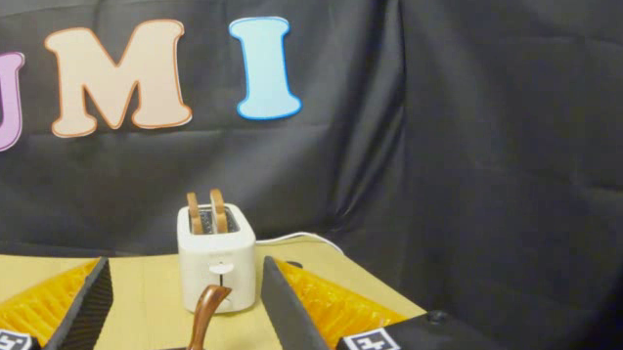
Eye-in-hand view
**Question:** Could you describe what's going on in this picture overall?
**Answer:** A gripper with two dark fingers and orange inner pads reaches over a pale yellow table, with a curved brown object between the fingers. Behind it stands a white toaster with two slices of bread, or something like bread, in its slots. A black cloth hangs behind the table, decorated with colourful letters including an orange M and a blue I.

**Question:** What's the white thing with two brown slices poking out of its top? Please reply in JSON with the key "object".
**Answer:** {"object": "toaster"}

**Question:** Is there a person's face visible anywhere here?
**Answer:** No, no face is visible.

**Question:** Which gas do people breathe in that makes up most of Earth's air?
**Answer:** Nitrogen

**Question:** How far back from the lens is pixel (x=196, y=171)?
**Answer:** approx. 765 mm

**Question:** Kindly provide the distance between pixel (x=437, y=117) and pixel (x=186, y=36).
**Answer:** approx. 751 mm

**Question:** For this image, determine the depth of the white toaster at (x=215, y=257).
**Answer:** approx. 446 mm

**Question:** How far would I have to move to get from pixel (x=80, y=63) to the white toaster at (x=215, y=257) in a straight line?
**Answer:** approx. 636 mm

